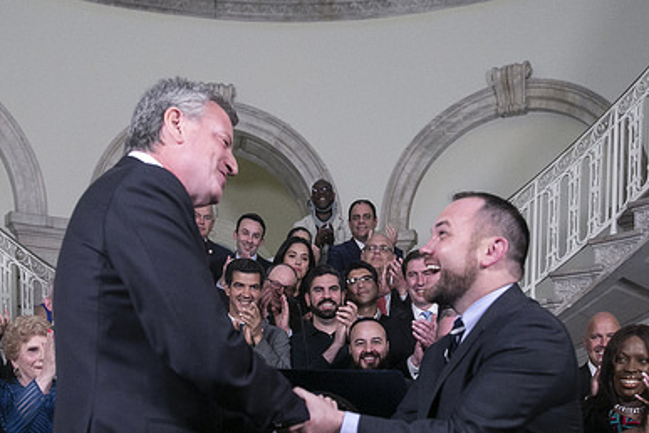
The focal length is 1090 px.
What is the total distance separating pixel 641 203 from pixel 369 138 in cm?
466

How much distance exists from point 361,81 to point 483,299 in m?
9.33

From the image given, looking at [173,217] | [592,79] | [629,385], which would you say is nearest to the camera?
[173,217]

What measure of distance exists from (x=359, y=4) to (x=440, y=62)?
1.07 m

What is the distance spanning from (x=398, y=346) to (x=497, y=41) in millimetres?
6912

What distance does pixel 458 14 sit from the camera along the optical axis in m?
11.7

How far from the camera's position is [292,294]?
20.0ft

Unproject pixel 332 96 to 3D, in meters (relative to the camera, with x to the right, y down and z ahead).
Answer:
(0.09, -1.28, 11.76)

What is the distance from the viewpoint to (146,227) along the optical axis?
7.15ft

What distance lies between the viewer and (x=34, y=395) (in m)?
4.37

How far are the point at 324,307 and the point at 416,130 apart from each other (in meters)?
6.40

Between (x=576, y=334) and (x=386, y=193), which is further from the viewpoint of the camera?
(x=386, y=193)

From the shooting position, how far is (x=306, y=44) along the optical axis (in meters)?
11.9

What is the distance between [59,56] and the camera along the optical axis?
11.2 m

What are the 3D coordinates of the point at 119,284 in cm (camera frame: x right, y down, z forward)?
(-42, 14, 222)

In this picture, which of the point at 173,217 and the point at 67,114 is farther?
the point at 67,114

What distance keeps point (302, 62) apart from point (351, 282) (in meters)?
6.68

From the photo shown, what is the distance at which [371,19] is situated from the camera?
11.8 m

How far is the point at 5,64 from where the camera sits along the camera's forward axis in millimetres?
10918

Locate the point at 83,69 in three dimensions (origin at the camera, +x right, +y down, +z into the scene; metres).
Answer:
(-2.47, -1.50, 11.23)

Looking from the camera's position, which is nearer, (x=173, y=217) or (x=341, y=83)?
(x=173, y=217)

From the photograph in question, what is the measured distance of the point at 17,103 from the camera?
11.0 metres

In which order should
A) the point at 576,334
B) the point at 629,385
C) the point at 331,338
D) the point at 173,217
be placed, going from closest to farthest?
the point at 173,217 < the point at 629,385 < the point at 331,338 < the point at 576,334
